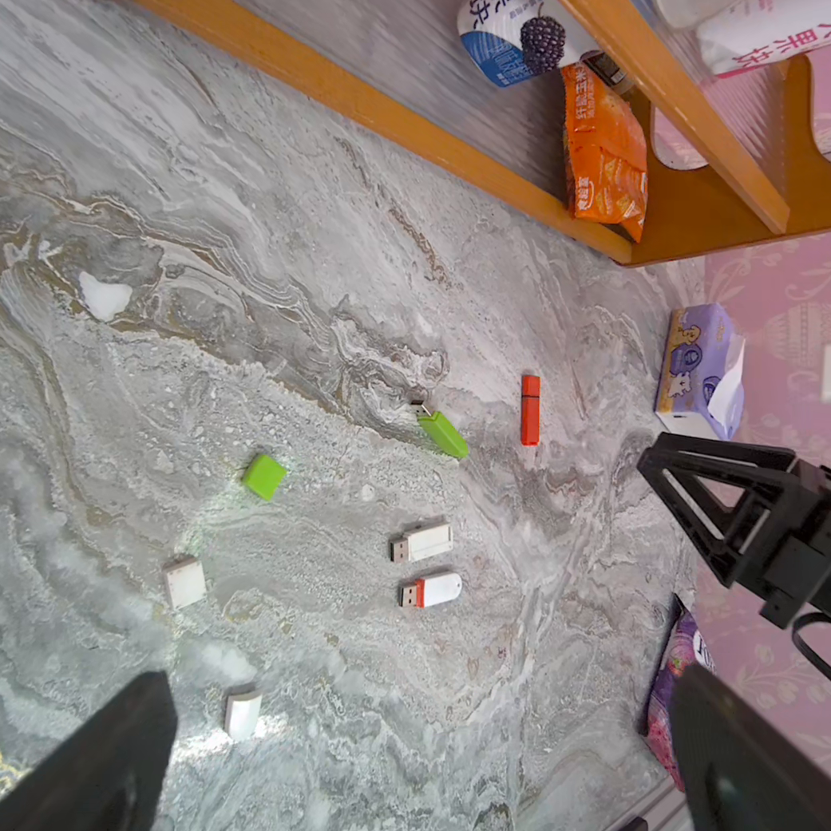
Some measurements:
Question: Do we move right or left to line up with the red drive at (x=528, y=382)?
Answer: right

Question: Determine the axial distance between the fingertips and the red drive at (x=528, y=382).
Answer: 34.3 cm

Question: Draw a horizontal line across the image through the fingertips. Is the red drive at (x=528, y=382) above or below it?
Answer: above

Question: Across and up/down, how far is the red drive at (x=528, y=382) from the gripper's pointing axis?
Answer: 8.8 cm to the right / 11.1 cm down

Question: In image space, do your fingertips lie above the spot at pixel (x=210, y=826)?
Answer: yes

